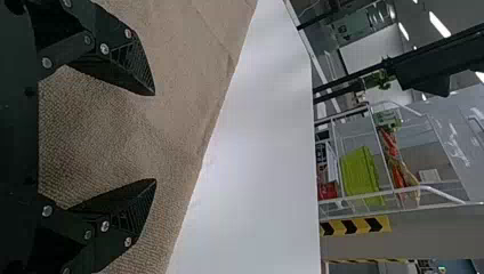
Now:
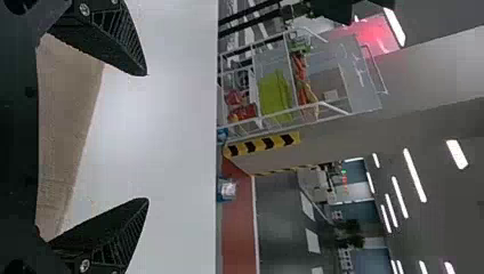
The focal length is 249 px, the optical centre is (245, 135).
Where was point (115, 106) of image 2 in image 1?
[221, 214]
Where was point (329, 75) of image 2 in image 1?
[425, 152]
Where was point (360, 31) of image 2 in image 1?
[459, 102]
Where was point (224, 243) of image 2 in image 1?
out of view
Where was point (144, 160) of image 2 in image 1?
out of view
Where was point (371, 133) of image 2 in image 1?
out of view
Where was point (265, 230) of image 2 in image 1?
out of view
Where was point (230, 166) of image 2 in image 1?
hidden
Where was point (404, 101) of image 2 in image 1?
out of view
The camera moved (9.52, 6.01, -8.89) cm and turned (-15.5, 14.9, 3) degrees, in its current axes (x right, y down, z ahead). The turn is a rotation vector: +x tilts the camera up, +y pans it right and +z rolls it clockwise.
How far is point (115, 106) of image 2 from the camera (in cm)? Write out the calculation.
Same point in image 1: (221, 214)
Lens distortion: small
Corrected for the turn = (221, 214) rotated by (15.5, -14.9, -3) degrees = (158, 149)
Shift in x = 158 - 115 = 43 px
Pixels from centre = 158 - 245 = -87 px
Depth = (focal length * move right - pixels from centre * move ahead) / shift = (249 * 9.52 - (-87) * (-8.89)) / 43 = (2370.48 - 773.43) / 43 = 1597.05 / 43 = 37.1 cm
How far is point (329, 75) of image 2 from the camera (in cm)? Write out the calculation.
Same point in image 1: (425, 152)
Lens distortion: small
Corrected for the turn = (425, 152) rotated by (15.5, -14.9, -3) degrees = (342, 79)
Shift in x = 342 - 329 = 13 px
Pixels from centre = 342 - 245 = 97 px
Depth = (focal length * move right - pixels from centre * move ahead) / shift = (249 * 9.52 - 97 * (-8.89)) / 13 = (2370.48 - (-862.33)) / 13 = 3232.81 / 13 = 248.7 cm
